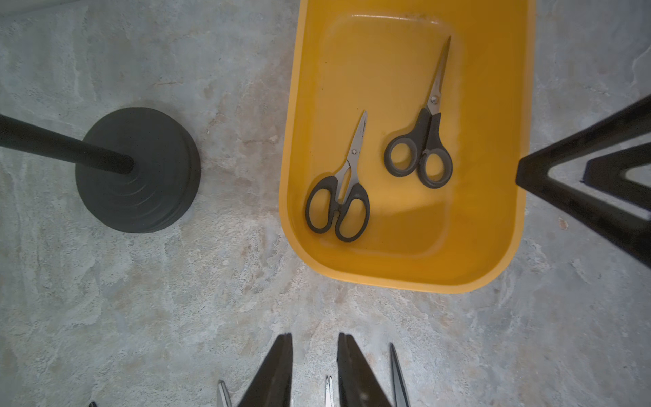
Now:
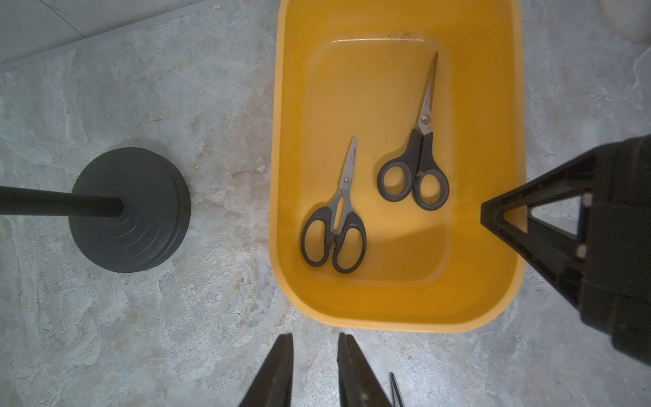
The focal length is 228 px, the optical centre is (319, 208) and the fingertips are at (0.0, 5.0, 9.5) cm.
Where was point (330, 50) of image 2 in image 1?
[347, 24]
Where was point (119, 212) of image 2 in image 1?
[129, 170]
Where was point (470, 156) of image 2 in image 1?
[477, 136]
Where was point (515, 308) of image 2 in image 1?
[511, 286]
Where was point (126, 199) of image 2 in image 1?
[136, 157]
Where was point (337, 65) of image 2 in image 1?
[353, 41]
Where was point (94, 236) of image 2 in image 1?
[101, 192]
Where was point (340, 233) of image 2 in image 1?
[344, 203]
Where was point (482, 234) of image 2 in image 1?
[482, 213]
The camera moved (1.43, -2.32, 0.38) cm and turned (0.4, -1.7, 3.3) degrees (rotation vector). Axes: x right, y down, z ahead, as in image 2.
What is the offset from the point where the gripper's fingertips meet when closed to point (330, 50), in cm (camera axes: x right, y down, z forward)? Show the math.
Same point in image 1: (347, 24)
Lens distortion: small, but non-square pixels can throw off triangulation
Depth ≈ 21.3 cm
Right of the camera ≈ 1.0 cm
Down from the camera ≈ -13.8 cm
From the fingertips = (right, down, depth) - fingertips = (1.0, -13.8, 21.3) - (0.0, 5.0, 9.5) = (1.0, -18.8, 11.8) cm
Is that point where the fingertips would close? no
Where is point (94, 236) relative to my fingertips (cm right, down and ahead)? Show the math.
Same point in image 1: (101, 192)
Lens distortion: small, but non-square pixels can throw off triangulation
Depth ≈ 20.2 cm
Right of the camera ≈ -20.1 cm
Down from the camera ≈ 2.3 cm
From the fingertips = (right, down, depth) - fingertips = (-20.1, 2.3, 20.2) - (0.0, 5.0, 9.5) = (-20.1, -2.7, 10.7) cm
Is that point where the fingertips would close? no
